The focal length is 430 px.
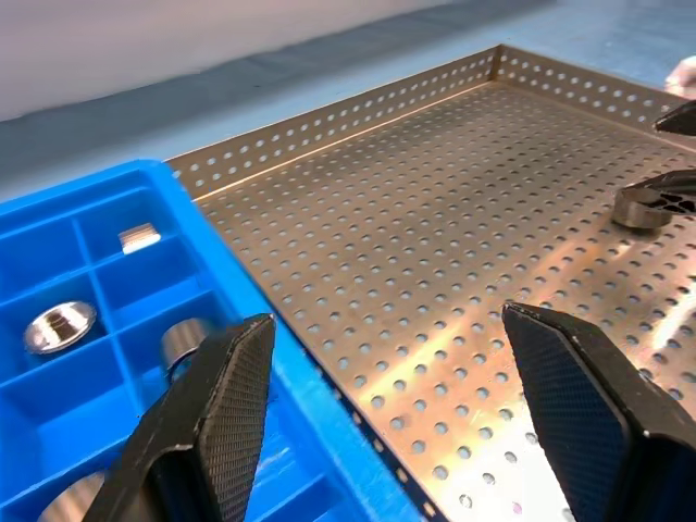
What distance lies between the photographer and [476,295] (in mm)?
267

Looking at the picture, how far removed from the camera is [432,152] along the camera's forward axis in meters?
0.393

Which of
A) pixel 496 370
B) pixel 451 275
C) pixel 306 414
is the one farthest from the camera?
pixel 451 275

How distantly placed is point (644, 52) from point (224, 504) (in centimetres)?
72.0

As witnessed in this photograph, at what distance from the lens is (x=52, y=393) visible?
199mm

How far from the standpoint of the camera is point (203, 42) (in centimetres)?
54.4

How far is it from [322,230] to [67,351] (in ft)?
0.581

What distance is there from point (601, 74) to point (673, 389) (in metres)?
0.332

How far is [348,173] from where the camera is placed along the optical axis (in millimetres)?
372

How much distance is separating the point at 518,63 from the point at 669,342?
0.359 meters

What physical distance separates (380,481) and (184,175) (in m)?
0.290

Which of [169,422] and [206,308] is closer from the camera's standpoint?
[169,422]

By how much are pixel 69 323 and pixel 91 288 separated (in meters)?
0.022

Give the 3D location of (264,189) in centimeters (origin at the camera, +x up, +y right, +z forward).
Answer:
(6.3, -7.3, 36.1)

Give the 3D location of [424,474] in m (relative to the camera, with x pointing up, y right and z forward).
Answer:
(-0.096, 0.034, 0.194)

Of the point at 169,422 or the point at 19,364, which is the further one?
the point at 19,364

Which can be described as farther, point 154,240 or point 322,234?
point 322,234

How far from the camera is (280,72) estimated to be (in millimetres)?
529

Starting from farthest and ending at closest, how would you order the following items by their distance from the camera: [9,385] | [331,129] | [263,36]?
1. [263,36]
2. [331,129]
3. [9,385]

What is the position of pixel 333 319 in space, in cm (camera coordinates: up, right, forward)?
(-3.4, -1.1, 26.7)

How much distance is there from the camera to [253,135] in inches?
14.17

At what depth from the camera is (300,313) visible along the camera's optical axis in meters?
0.270

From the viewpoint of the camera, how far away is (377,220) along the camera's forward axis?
1.067ft
